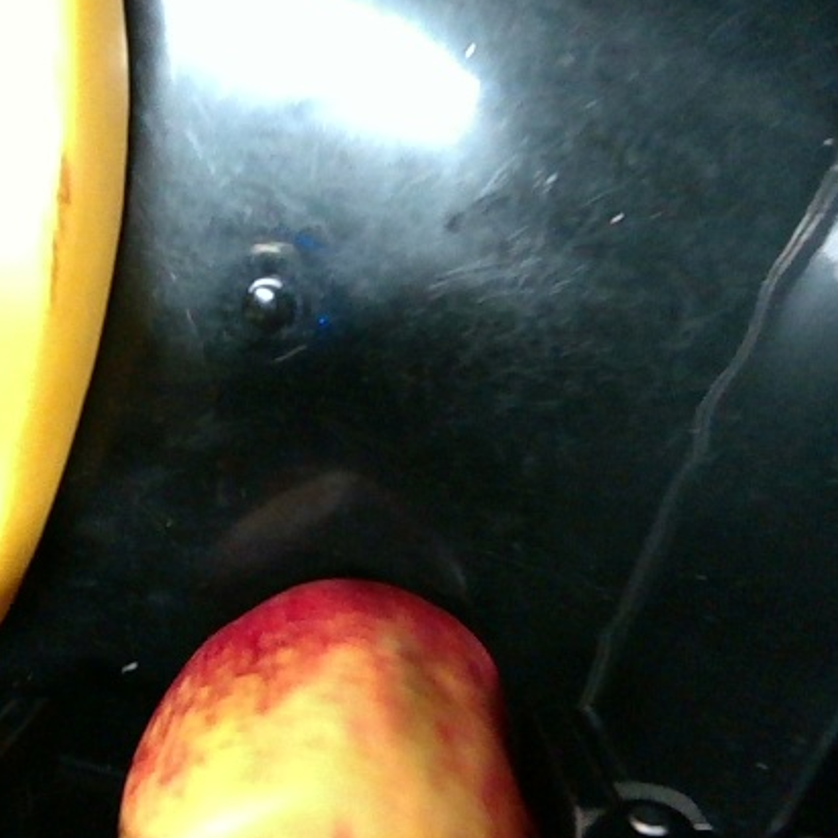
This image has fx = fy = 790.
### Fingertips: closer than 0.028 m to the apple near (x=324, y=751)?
No.

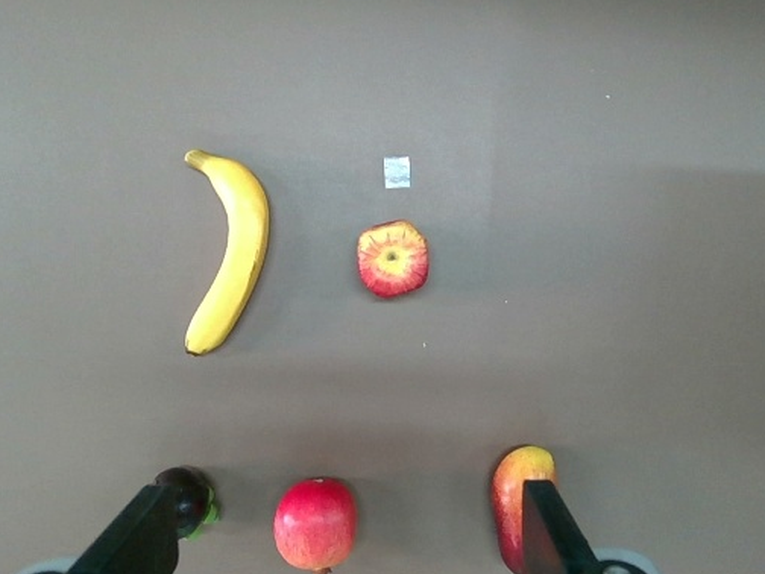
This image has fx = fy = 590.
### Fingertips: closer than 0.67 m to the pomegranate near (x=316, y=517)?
Yes.

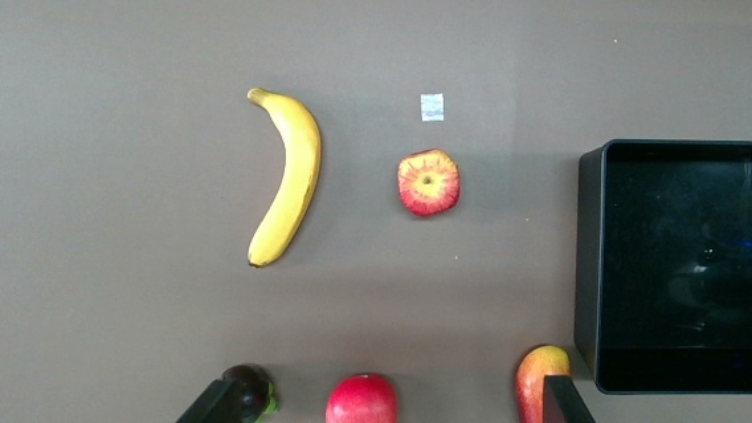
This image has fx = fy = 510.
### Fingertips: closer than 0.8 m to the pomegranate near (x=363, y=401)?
Yes.

